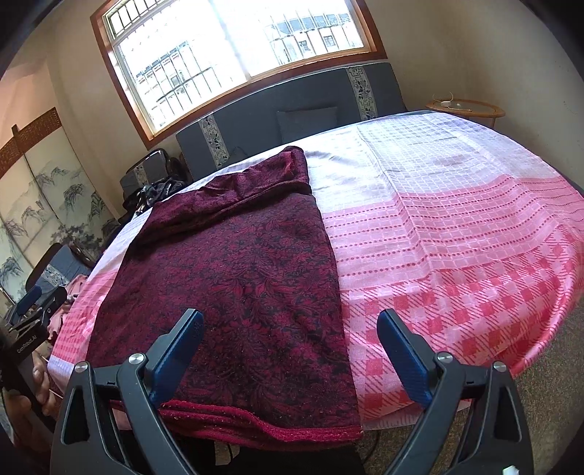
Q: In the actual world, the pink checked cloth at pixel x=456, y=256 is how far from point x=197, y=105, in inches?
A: 81.1 inches
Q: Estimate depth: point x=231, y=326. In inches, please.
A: 7.6 inches
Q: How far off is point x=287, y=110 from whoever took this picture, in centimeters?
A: 120.9 centimeters
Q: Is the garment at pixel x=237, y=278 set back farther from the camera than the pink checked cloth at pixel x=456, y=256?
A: yes
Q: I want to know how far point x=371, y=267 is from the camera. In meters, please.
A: 0.218 meters
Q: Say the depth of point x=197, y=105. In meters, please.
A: 1.522 meters
